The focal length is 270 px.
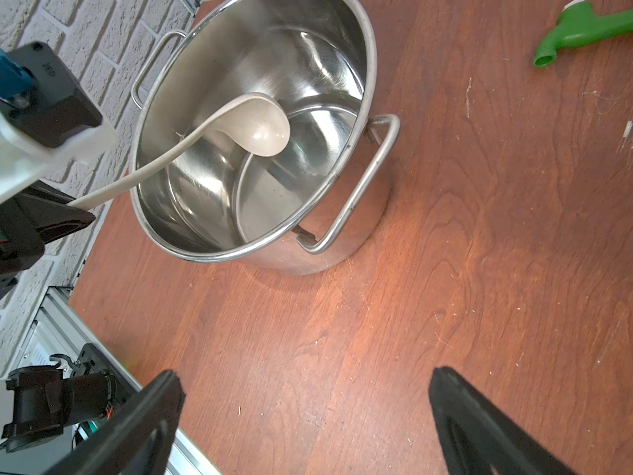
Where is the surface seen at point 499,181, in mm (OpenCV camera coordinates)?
(200, -57, 298)

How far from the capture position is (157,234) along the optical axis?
0.838 feet

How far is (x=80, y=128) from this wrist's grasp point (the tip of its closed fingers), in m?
0.165

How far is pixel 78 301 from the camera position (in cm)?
52.0

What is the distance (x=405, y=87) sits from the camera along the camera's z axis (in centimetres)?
36.6

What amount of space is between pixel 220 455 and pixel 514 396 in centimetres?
34.5

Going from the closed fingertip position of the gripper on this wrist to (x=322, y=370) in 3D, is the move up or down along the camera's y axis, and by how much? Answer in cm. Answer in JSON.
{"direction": "down", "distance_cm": 9.9}

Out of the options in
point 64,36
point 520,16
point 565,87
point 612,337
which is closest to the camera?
point 612,337

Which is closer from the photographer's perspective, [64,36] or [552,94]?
[552,94]

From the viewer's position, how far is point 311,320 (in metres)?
0.340

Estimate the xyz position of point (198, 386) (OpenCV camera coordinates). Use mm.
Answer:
(-169, 198, 380)

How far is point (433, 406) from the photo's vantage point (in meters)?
0.099

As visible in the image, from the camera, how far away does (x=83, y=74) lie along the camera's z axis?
524 millimetres

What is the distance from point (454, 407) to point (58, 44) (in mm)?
767

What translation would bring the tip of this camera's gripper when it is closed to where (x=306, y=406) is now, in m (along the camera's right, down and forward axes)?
(-0.011, 0.138, 0.224)

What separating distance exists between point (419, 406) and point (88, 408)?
44.9 centimetres

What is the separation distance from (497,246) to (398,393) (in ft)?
0.585

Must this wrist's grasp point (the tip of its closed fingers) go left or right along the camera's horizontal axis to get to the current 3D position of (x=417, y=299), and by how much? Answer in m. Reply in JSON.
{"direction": "right", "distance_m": 0.114}

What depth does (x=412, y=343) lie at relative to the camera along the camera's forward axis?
0.964 ft

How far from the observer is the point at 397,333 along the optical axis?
0.988 ft

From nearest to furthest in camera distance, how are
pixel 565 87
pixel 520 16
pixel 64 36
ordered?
pixel 565 87 < pixel 520 16 < pixel 64 36

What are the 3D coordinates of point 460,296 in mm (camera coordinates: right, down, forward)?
(151, 57, 287)

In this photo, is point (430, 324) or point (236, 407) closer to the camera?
point (430, 324)

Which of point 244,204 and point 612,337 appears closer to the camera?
point 612,337

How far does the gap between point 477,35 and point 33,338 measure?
940 millimetres

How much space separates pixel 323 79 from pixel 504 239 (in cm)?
28.1

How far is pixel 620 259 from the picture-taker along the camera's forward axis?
248 millimetres
